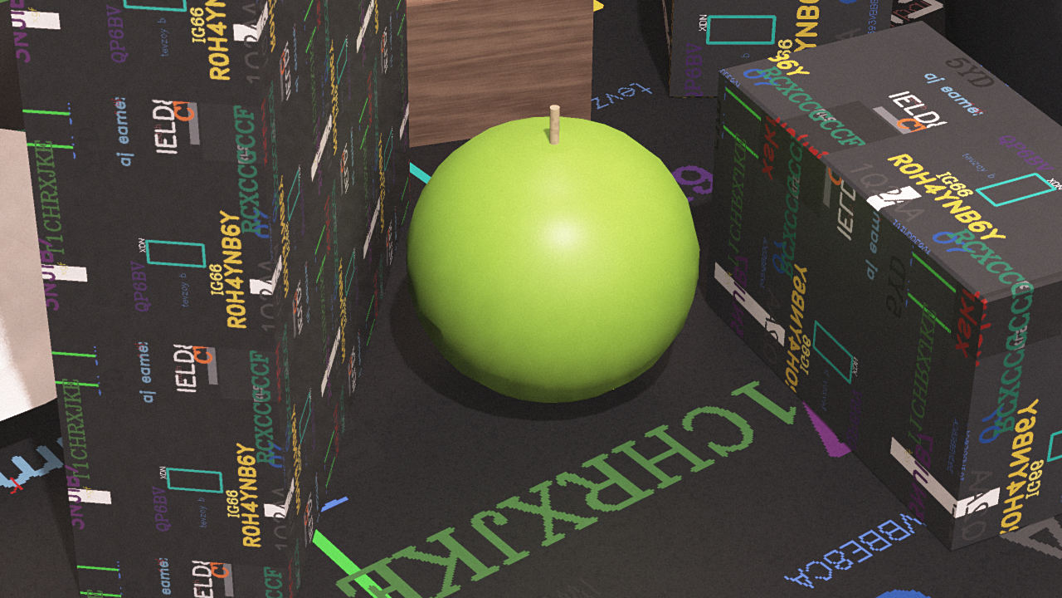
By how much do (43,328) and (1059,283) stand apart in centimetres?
27.4

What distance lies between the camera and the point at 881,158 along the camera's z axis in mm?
629

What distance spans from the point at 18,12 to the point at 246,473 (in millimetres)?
121

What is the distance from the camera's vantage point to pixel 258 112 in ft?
1.71

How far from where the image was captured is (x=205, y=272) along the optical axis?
1.787 ft

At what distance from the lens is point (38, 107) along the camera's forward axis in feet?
1.73

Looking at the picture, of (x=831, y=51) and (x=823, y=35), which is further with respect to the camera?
(x=823, y=35)

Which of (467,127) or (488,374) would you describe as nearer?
(488,374)

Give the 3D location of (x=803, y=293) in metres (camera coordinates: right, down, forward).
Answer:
(0.070, -0.001, 0.655)

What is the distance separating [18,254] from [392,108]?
11.5 centimetres

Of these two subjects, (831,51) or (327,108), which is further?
(831,51)

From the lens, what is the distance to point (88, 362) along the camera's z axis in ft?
1.84

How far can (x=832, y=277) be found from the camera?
63.9 cm

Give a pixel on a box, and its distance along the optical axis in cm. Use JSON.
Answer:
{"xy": [901, 266], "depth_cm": 60.7}

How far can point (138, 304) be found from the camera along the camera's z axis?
551 mm

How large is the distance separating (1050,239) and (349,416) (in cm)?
18.7

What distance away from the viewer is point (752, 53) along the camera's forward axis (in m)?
0.79

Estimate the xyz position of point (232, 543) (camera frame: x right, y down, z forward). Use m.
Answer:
(-0.069, 0.056, 0.587)
